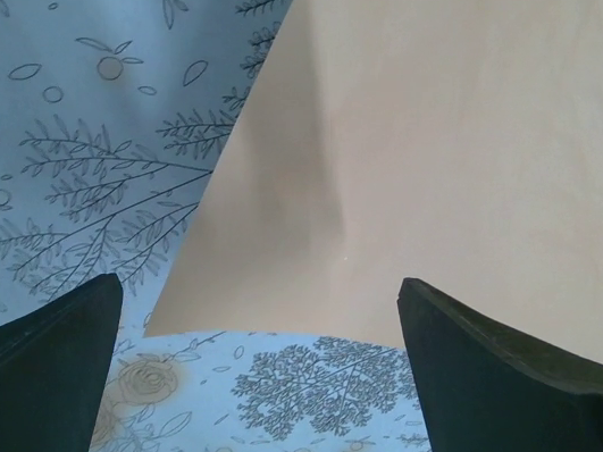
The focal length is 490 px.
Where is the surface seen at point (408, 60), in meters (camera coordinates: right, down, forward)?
(0.040, -0.063, 0.187)

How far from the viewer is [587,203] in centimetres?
22.9

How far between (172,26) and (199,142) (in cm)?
4.2

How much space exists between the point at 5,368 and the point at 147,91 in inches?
4.63

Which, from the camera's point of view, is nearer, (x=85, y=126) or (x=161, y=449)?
(x=85, y=126)

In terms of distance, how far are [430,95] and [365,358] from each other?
0.13 m

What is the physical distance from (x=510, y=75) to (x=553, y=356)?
14.0cm

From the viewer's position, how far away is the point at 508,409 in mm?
86

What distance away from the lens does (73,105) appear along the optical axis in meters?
0.17

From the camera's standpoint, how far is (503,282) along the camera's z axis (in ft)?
0.78

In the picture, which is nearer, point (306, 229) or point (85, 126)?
point (85, 126)

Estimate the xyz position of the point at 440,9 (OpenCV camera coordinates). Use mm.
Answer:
(50, -79, 181)

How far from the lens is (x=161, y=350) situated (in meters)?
0.22

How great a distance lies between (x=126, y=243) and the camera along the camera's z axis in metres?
0.19

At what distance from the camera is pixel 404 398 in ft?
0.85

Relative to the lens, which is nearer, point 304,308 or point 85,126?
point 85,126

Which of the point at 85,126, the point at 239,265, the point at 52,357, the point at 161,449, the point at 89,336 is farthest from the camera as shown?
the point at 161,449

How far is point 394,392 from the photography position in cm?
25.6

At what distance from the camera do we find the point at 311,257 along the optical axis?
0.709 feet

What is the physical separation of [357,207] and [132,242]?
0.09m

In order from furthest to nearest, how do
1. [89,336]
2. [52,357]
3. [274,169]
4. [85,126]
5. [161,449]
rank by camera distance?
[161,449]
[274,169]
[85,126]
[89,336]
[52,357]

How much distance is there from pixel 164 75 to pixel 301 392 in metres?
0.16

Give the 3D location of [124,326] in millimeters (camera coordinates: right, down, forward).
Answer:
(-78, 44, 209)
